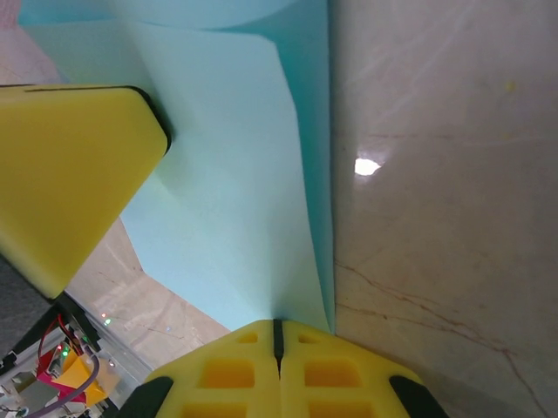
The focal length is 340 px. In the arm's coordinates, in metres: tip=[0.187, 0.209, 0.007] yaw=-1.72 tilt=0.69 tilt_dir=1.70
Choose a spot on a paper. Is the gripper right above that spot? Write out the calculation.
Paper: at (235, 173)
Going straight down, the gripper lands at: (286, 332)
Gap right in the picture ≈ -0.011 m
Gap up in the picture ≈ 0.048 m
Picture right, in the arm's axes = (cos(yaw), sin(yaw)) = (cos(-1.72), sin(-1.72)) = (-0.149, -0.989)
Picture up, in the arm's axes = (-sin(yaw), cos(yaw)) = (0.989, -0.149)
Move = gap right · picture right + gap up · picture up = -0.011 · (-0.149, -0.989) + 0.048 · (0.989, -0.149) = (0.049, 0.004) m
Goal = tip + move = (0.187, 0.209) + (0.049, 0.004) = (0.236, 0.213) m
Length of the move = √(0.049² + 0.004²) = 0.049 m
Lined up (within 0.02 m)? 0.049 ≥ 0.02, so no
